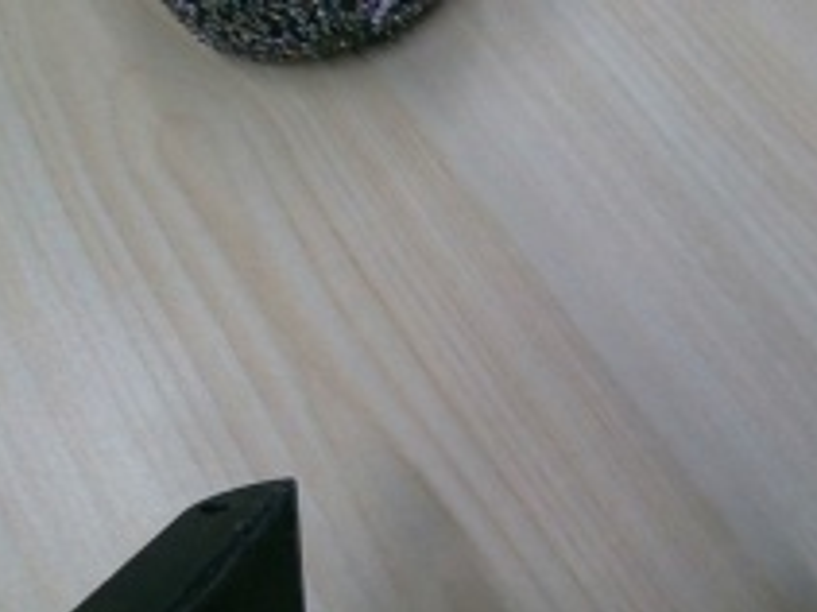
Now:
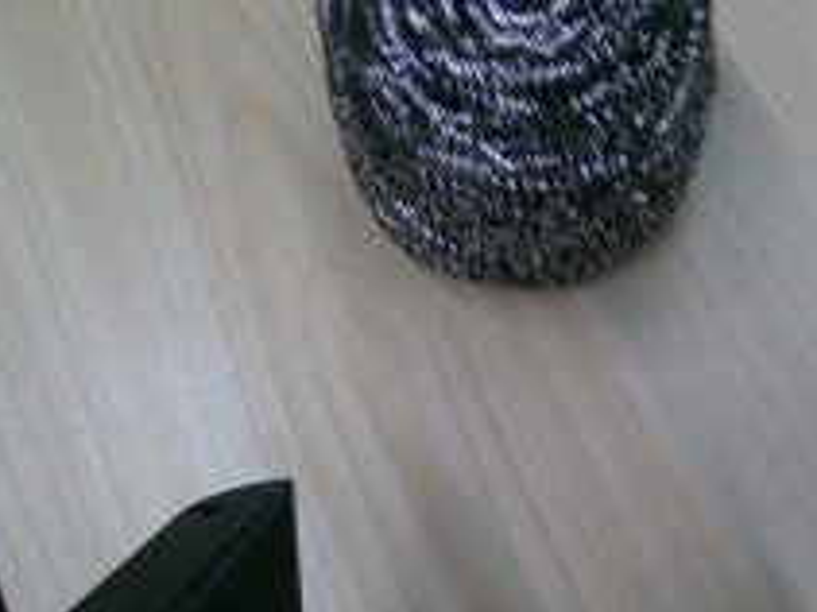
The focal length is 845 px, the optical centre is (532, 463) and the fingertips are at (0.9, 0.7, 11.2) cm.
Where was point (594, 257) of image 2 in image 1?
[383, 15]
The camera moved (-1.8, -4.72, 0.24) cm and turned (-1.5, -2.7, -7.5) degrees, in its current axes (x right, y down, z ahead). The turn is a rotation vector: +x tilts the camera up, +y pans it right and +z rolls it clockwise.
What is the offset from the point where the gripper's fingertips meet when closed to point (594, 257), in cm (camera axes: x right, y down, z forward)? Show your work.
Same point in image 1: (383, 15)
Lens distortion: small
Corrected for the turn = (383, 15) rotated by (1.5, 2.7, 7.5) degrees = (483, -24)
Shift in y = -24 - 257 = -281 px
Pixels from centre = -24 - 463 = -487 px
Depth = (focal length * move down - pixels from centre * move ahead) / shift = (845 * (-4.72) - (-487) * 0.24) / (-281) = (-3988.4 - (-116.88)) / (-281) = -3871.52 / (-281) = 13.8 cm
Right of the camera = (x - centre x) * depth / focal length = (594 - 532) * 13.8 / 845 = 1.0 cm
Down from the camera = (y - centre y) * depth / focal length = (257 - 463) * 13.8 / 845 = -3.4 cm
Offset = (right, down, depth) - fingertips = (1.0, -3.4, 13.8) - (0.9, 0.7, 11.2) = (0.1, -4.1, 2.6) cm
Between the fingers? no
